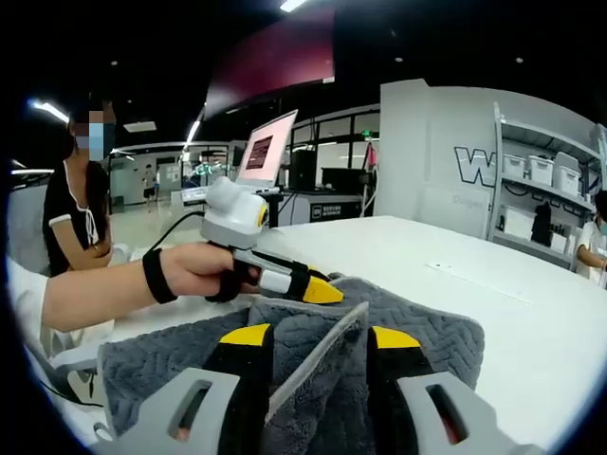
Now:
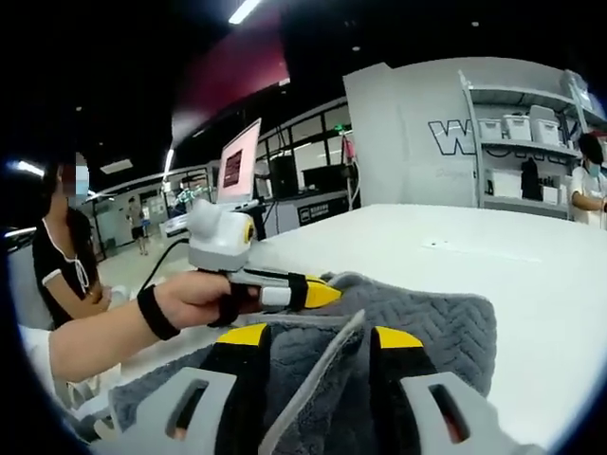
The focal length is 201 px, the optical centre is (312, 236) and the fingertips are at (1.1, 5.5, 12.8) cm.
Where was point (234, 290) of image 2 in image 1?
[236, 267]
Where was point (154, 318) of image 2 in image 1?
[155, 281]
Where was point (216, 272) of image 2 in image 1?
[225, 247]
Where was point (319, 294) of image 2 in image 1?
[319, 291]
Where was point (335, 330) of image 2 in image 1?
[338, 318]
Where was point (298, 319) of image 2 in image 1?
[303, 306]
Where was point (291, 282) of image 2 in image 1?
[294, 272]
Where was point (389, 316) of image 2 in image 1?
[388, 322]
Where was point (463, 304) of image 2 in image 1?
[456, 325]
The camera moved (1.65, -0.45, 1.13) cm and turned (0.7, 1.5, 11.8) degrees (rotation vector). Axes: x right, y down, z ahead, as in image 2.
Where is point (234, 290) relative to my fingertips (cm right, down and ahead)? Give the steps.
Match in image 1: (236, 267)
Lens distortion: too large to triangulate
Depth ≈ 19.2 cm
Right of the camera ≈ -8.1 cm
Down from the camera ≈ 5.6 cm
From the fingertips = (right, down, depth) - fingertips = (-8.1, 5.6, 19.2) - (1.1, 5.5, 12.8) = (-9.2, 0.1, 6.4) cm
Between the fingers? no
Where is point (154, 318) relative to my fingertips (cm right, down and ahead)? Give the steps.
Match in image 1: (155, 281)
Lens distortion: too large to triangulate
Depth ≈ 15.2 cm
Right of the camera ≈ -17.1 cm
Down from the camera ≈ 8.8 cm
From the fingertips = (right, down, depth) - fingertips = (-17.1, 8.8, 15.2) - (1.1, 5.5, 12.8) = (-18.2, 3.3, 2.4) cm
Between the fingers? no
